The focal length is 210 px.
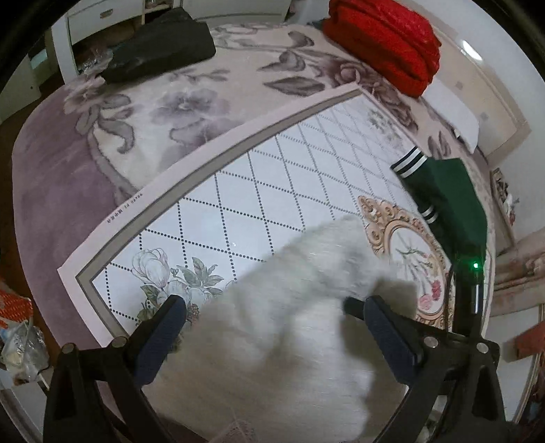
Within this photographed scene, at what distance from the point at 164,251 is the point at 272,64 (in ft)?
1.818

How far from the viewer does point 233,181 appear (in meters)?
0.302

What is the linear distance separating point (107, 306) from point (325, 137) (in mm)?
461

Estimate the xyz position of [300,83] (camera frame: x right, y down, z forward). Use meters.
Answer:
(0.072, -0.359, 0.466)

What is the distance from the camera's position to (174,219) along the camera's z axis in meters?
0.259

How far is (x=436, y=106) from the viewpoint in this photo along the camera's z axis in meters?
0.779

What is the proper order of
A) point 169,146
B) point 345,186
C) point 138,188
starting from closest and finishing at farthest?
point 138,188 → point 169,146 → point 345,186

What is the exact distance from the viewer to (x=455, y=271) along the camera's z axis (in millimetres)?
374

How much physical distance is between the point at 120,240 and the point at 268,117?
1.073 feet

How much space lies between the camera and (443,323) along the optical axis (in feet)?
1.028

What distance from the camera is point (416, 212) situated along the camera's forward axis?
39.9 cm

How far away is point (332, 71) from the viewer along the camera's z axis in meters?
0.563

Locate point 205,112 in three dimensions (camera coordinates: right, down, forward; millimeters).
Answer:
(-122, -200, 342)

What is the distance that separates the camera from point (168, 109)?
1.071ft

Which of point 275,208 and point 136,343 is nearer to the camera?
point 136,343

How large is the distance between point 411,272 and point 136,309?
1.470ft

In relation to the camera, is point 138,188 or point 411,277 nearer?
point 138,188

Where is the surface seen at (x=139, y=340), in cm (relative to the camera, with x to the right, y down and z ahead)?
(-5.6, 4.8, 6.5)

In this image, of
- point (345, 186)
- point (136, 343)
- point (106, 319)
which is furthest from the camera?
point (345, 186)

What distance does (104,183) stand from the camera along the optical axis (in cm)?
24.6

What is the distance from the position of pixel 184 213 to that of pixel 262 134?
0.191m

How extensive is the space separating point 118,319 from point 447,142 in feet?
3.932

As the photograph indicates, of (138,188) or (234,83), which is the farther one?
(234,83)
